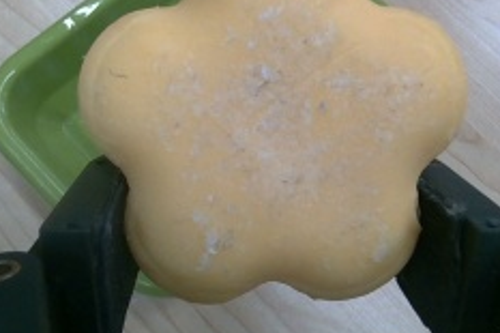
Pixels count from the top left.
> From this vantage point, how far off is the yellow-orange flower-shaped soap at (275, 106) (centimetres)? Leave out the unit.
7.0
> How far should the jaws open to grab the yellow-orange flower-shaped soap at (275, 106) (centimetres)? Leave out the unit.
6.0
